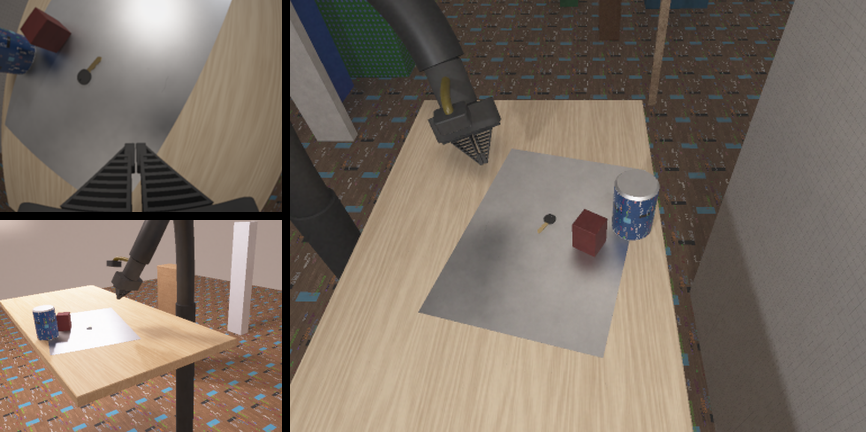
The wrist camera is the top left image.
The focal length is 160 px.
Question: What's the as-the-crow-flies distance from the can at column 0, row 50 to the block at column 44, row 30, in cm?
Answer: 8

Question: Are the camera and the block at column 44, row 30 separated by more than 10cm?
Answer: Yes

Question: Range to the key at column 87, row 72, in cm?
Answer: 23

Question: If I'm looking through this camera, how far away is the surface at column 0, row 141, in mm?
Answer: 525

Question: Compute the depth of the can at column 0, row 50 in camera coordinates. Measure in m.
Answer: 0.17

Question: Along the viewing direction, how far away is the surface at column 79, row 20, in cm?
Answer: 23

